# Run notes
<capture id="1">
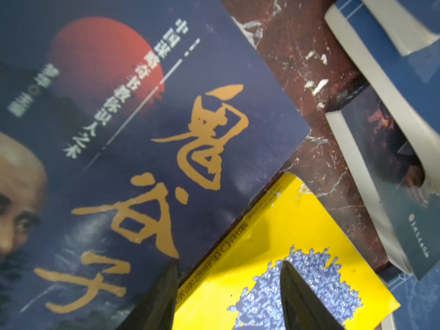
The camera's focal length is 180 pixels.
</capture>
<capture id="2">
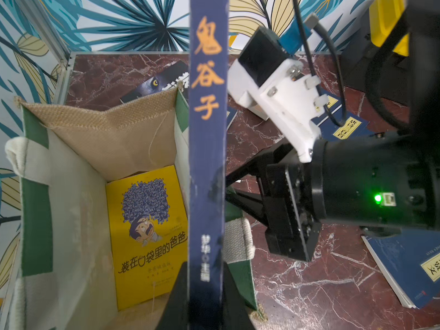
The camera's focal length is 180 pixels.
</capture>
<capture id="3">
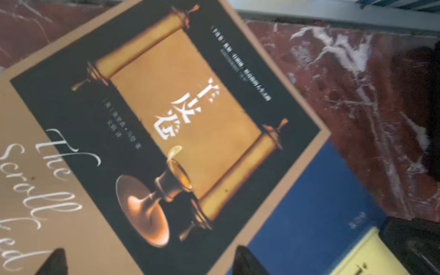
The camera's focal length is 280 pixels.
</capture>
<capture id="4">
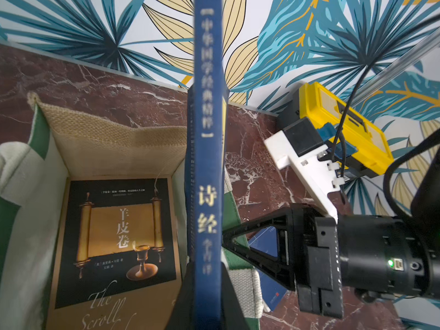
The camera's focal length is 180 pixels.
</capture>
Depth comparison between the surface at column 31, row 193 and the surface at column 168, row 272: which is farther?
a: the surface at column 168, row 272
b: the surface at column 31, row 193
a

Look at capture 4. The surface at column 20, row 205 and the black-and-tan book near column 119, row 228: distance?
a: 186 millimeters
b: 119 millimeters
b

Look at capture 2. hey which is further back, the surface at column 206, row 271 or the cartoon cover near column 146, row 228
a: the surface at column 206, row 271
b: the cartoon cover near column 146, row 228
b

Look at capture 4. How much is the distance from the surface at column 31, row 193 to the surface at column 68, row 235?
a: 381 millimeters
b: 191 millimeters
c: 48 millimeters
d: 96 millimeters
d

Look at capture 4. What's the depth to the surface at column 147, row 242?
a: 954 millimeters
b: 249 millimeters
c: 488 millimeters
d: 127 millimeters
b

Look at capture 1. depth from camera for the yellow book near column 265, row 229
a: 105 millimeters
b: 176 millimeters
a

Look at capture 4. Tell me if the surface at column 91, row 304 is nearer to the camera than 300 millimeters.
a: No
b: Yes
b

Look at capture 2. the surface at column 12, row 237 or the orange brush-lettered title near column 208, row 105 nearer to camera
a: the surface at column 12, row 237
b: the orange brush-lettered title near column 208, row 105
b

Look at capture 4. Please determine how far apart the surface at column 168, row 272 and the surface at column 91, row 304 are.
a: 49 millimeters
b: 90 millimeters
b

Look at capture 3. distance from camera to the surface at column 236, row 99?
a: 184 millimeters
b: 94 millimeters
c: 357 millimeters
a

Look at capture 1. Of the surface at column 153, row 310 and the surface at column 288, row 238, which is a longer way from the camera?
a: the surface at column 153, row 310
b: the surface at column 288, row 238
b

